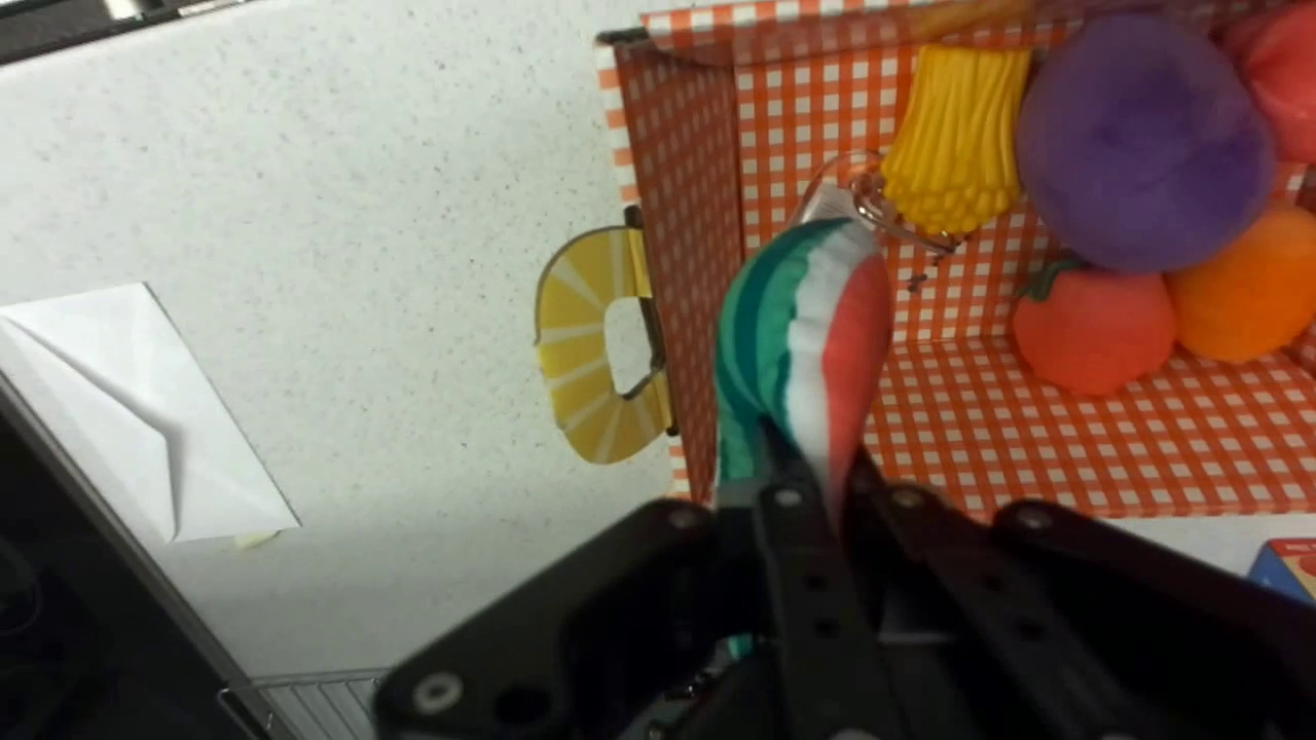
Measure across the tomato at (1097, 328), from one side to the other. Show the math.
True size ≈ 4.9 cm
Edge pixels: (1068, 271), (1125, 383)
Size in pixels = √((1125 - 1068)² + (383 - 271)²) = 126 px
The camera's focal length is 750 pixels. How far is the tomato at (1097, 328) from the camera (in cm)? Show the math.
Distance from the camera = focal length · true size / size in pixels = 750 · 4.9 / 126 = 29.2 cm
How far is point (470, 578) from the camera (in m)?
0.461
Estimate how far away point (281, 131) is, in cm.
31.2
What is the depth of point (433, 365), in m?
0.373
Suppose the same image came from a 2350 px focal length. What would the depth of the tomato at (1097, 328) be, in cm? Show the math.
Distance from the camera = focal length · true size / size in pixels = 2350 · 4.9 / 126 = 91.4 cm
